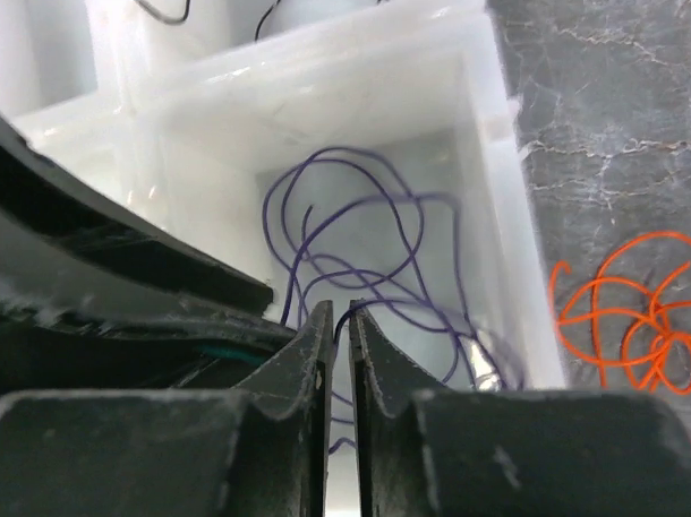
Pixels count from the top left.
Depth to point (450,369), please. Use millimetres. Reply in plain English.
Approximately 205 mm.
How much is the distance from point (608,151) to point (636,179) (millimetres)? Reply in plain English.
That's roughly 16 mm.
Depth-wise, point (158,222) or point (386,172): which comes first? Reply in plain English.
Point (158,222), by the look of it.
